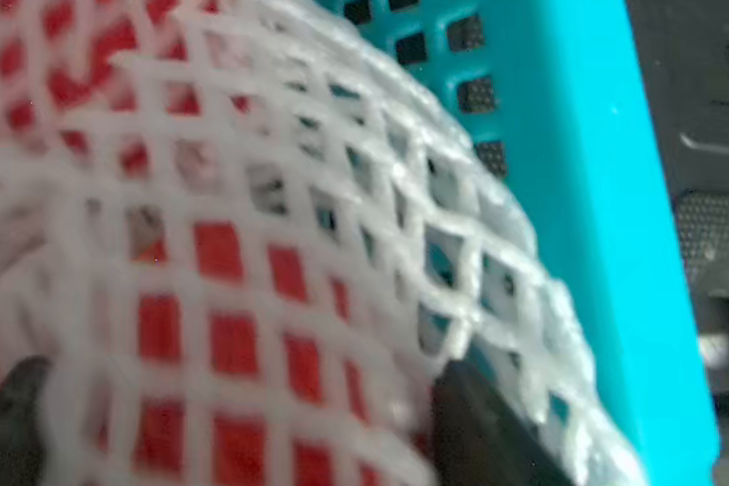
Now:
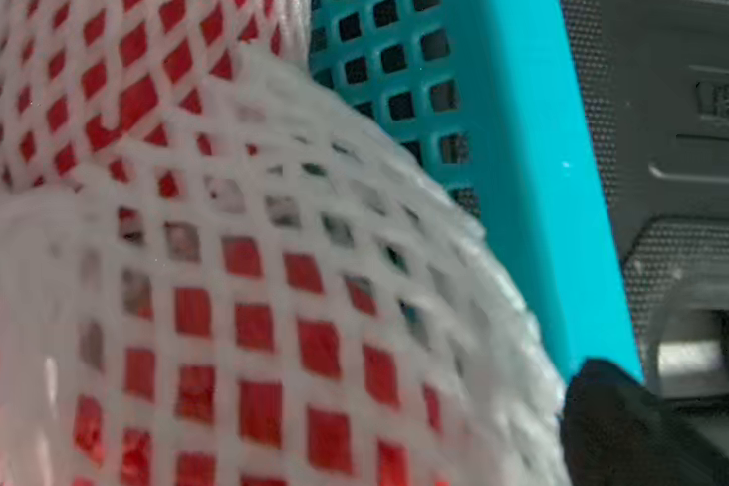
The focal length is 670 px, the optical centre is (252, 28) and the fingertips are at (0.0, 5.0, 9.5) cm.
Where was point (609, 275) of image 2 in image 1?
[667, 244]
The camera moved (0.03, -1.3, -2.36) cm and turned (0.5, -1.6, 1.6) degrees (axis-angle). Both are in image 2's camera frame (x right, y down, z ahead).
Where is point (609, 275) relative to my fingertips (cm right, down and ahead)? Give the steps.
Same point in image 1: (667, 244)
Lens distortion: small
Corrected for the turn = (667, 244) rotated by (-0.5, 1.6, -1.6) degrees = (701, 242)
Shift in x = 701 - 609 = 92 px
Pixels from centre = 701 - 252 = 449 px
Depth = (focal length * move right - pixels from centre * move ahead) / shift = (670 * 0.03 - 449 * (-2.36)) / 92 = (20.1 - (-1059.64)) / 92 = 1079.74 / 92 = 11.7 cm
Right of the camera: about 6.3 cm
Down from the camera: about 4.1 cm
From the fingertips = (right, down, depth) - fingertips = (6.3, 4.1, 11.7) - (0.0, 5.0, 9.5) = (6.3, -0.9, 2.2) cm
Between the fingers? no
